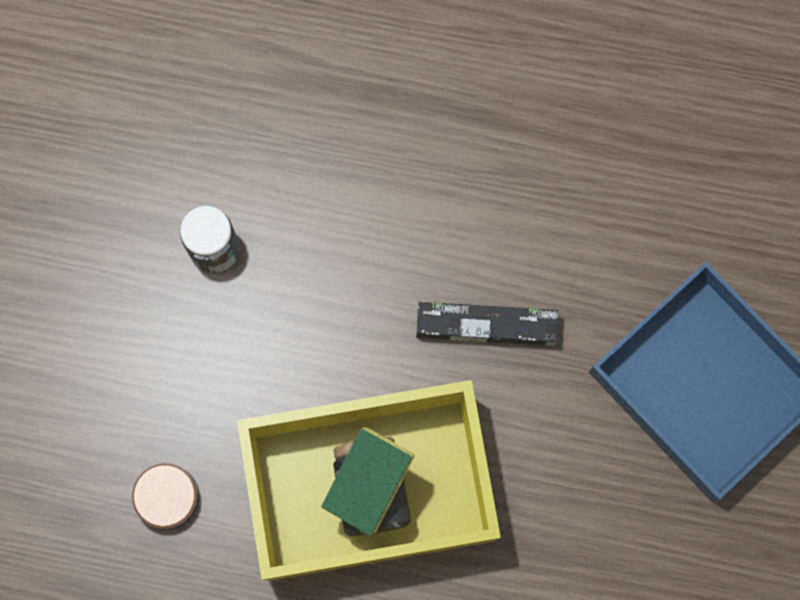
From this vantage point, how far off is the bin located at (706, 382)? Depth: 2.16 m.
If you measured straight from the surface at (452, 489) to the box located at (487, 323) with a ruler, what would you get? 0.22 m
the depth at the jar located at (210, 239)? 2.07 m or so.
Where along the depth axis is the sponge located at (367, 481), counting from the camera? Roughly 2.01 m.
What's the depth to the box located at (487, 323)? Maybe 2.13 m.
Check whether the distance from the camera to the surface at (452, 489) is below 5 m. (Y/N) Y.
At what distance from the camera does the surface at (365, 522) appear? It's about 2.01 m away.
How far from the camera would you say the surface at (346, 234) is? About 2.20 m from the camera.
